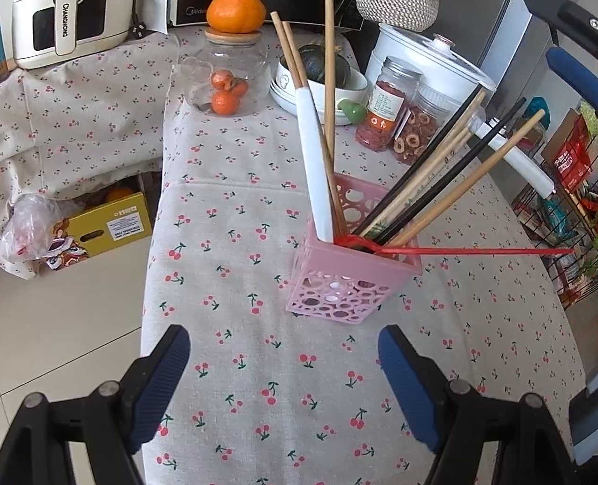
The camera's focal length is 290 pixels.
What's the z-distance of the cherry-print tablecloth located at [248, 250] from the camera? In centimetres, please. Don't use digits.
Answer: Twenty-seven centimetres
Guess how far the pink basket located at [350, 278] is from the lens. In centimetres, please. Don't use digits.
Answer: Nineteen centimetres
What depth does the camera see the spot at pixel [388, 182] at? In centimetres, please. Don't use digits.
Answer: Thirty-nine centimetres
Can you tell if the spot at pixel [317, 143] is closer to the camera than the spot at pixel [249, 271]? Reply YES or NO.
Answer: YES
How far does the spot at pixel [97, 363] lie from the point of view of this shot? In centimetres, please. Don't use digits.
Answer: Forty-one centimetres
